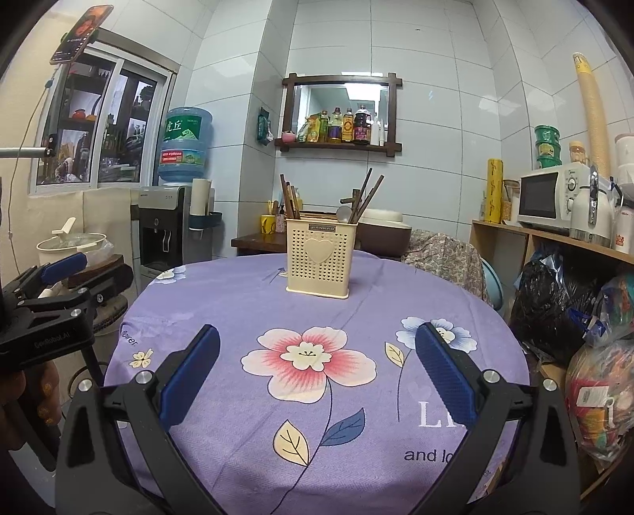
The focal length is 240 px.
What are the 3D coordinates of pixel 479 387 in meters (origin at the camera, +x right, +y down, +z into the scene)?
(0.055, 0.045, 0.061)

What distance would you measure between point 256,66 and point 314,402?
4.840 feet

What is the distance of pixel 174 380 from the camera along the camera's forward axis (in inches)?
2.55

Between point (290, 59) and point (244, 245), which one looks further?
point (290, 59)

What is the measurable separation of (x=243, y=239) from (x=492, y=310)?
3.428 feet

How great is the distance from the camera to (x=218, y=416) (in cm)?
17.8

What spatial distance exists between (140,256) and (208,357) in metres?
1.303

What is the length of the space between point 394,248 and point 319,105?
1071mm

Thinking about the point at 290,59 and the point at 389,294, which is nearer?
the point at 389,294

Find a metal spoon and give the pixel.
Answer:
(344, 213)

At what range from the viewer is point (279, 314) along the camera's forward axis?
40.7cm

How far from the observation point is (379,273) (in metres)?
0.676

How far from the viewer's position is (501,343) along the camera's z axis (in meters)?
0.305

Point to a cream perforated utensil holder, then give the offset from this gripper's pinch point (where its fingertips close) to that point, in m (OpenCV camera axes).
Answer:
[320,258], offset (0.004, -0.031, 0.358)

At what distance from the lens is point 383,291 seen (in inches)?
21.66

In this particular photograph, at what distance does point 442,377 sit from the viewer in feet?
0.262

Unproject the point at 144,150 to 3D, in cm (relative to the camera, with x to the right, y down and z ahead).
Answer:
(-96.6, -58.4, 100.8)

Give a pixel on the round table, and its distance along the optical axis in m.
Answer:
(246, 301), 0.443 m

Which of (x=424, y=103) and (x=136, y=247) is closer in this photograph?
(x=136, y=247)

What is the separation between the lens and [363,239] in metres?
1.008
